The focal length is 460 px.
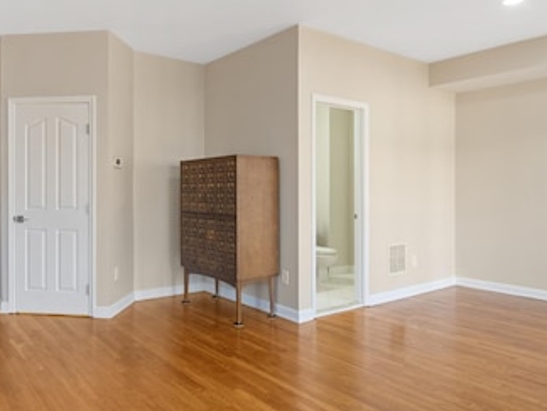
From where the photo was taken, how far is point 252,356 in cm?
339

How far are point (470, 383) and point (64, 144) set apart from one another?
3843 mm

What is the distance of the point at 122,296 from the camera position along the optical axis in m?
4.48

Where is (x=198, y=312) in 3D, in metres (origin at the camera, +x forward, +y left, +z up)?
(4.50, 0.77, -1.05)

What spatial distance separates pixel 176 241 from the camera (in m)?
5.12

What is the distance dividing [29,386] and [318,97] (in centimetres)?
330

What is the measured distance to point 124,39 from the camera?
14.3 feet

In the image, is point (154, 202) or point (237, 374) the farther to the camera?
point (154, 202)

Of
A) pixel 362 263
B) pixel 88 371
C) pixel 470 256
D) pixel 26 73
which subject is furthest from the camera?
pixel 470 256

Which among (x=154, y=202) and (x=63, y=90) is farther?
(x=154, y=202)

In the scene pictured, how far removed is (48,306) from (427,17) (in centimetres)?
437

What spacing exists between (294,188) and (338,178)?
2510 mm

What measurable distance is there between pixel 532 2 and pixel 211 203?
314 cm

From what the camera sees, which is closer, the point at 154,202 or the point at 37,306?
the point at 37,306

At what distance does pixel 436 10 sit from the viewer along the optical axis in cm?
392

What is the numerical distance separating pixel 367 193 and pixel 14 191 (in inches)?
139

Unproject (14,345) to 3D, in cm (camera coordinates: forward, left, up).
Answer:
(336, 202, -109)

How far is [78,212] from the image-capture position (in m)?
4.21

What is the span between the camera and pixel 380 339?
3876 mm

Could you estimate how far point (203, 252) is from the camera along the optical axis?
177 inches

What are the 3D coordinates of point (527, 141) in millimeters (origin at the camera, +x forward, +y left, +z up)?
(5429, -2806, 730)

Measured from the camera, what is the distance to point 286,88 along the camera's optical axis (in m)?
4.24

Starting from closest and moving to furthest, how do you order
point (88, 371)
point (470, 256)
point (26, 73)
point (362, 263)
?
point (88, 371), point (26, 73), point (362, 263), point (470, 256)
